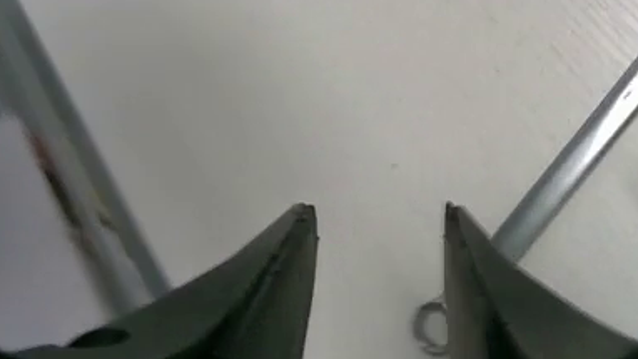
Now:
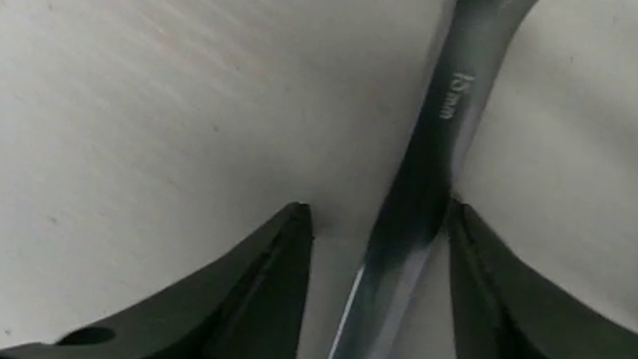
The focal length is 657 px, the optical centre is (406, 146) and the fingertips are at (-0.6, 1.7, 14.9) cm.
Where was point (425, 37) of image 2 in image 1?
[626, 64]
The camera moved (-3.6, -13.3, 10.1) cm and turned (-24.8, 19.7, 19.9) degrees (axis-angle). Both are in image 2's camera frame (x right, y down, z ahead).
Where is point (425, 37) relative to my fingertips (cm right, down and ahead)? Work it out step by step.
Same point in image 1: (626, 64)
Lens distortion: small
Without the rotation = (626, 64) rotated by (24.8, -19.7, -19.9) degrees = (311, -291)
Parallax in y = -291 − 37 = -328 px
Pixels from centre = -291 − 146 = -437 px
Depth = (focal length × move down − pixels from centre × move ahead) ÷ parallax = (657 × (-13.3) − (-437) × 10.1) ÷ (-328) = (-8738.1 − (-4413.7)) ÷ (-328) = -4324.4 ÷ (-328) = 13.2 cm
Right of the camera = (x − centre x) × depth ÷ focal length = (425 − 406) × 13.2 ÷ 657 = 0.4 cm
Down from the camera = (y − centre y) × depth ÷ focal length = (37 − 146) × 13.2 ÷ 657 = -2.2 cm
Offset = (right, down, depth) − fingertips = (0.4, -2.2, 13.2) − (-0.6, 1.7, 14.9) = (1.0, -3.9, -1.7) cm
Between the fingers? no
